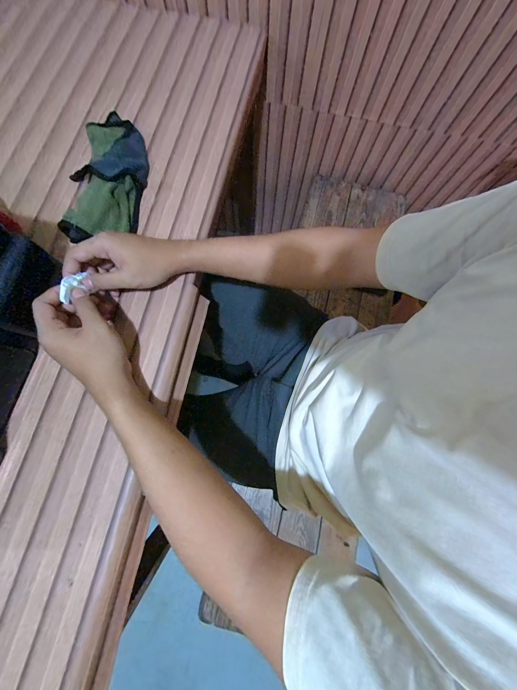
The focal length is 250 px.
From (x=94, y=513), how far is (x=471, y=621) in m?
0.354

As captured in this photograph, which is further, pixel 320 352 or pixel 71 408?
pixel 320 352

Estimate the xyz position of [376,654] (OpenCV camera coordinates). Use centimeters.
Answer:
(7.7, 20.1, 16.0)

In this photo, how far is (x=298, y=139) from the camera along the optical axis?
2.300 feet

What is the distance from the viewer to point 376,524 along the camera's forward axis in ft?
0.671

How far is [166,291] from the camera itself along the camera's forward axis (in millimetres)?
360

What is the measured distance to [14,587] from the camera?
0.886ft

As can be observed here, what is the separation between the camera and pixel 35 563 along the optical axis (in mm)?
276

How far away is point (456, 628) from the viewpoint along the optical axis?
5.44 inches

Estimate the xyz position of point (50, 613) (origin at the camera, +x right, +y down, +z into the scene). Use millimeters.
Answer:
(-224, 289, 265)

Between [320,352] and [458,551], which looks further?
[320,352]

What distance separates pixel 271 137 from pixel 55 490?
931mm

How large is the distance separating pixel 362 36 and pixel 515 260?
67.2cm

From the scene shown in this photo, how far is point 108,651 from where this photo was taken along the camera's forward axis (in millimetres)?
291

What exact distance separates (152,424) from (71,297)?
0.179m

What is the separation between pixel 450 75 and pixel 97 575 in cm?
105.6

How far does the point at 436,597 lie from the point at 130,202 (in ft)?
1.765

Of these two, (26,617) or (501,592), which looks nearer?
(501,592)

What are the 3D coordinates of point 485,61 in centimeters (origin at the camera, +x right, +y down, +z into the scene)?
(45.2, -56.4, 49.0)

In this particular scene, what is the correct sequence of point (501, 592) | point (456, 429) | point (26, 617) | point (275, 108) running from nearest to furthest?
point (501, 592) < point (456, 429) < point (26, 617) < point (275, 108)

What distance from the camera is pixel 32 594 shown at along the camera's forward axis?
0.267m

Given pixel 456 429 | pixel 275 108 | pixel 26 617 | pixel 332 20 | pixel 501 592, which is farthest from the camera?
pixel 275 108

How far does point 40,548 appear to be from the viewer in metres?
0.280
